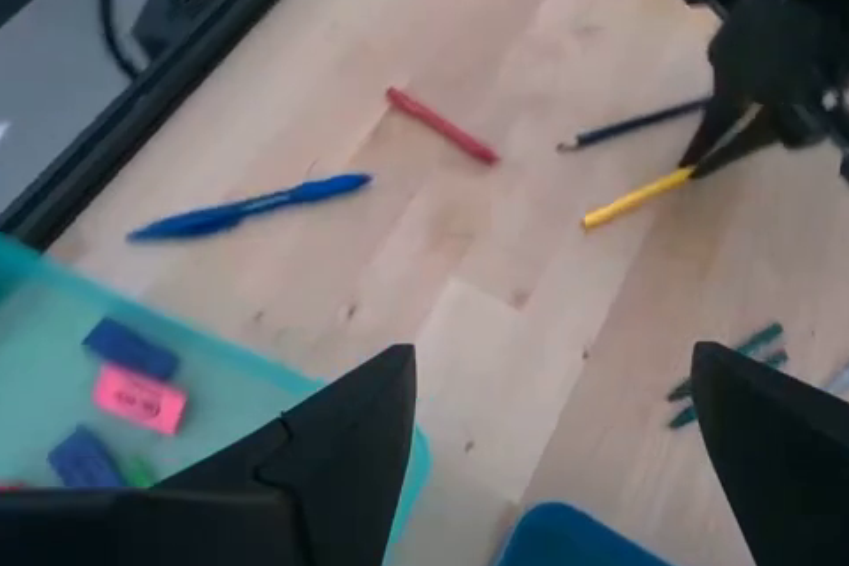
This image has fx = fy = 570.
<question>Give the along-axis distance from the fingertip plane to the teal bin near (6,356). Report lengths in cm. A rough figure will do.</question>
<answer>17cm.</answer>
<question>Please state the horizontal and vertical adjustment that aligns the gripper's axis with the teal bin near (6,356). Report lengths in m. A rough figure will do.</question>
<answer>0.28m to the left, then 0.09m down.</answer>
